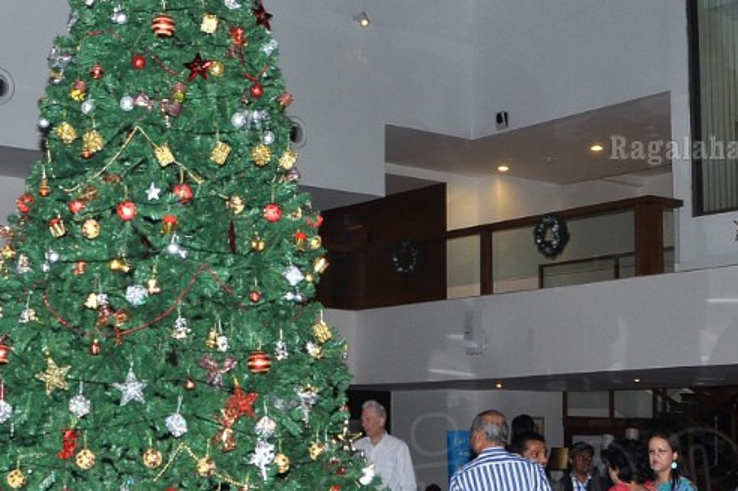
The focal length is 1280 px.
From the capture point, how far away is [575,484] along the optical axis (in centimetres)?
1020

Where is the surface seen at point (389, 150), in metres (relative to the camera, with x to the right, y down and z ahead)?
(0.24, -1.22, 17.12)

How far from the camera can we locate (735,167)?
14.4m

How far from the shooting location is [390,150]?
56.1ft

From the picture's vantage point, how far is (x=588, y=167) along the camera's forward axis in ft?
60.9

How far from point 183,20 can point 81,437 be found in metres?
1.76

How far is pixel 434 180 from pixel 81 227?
46.4 feet

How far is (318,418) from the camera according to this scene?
204 inches

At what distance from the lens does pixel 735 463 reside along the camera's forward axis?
1803 cm

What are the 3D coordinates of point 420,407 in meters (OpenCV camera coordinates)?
(0.74, 2.37, 18.88)

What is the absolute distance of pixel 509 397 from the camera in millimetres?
18724

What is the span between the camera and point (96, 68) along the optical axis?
16.9 feet

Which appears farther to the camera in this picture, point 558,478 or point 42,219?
point 558,478

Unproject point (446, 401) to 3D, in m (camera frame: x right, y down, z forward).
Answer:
(1.09, 2.24, 18.61)

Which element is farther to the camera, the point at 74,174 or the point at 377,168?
the point at 377,168

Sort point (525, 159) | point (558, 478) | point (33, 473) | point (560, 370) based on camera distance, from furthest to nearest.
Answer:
point (525, 159)
point (560, 370)
point (558, 478)
point (33, 473)

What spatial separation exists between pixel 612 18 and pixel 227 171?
36.5ft

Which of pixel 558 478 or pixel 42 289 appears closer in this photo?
pixel 42 289

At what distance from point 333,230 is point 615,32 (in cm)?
555

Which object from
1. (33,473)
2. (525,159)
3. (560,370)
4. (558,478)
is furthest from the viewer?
(525,159)

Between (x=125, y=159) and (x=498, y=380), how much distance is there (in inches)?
449

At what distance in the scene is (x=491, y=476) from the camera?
6254 mm

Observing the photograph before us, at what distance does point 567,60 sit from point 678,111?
1561 mm
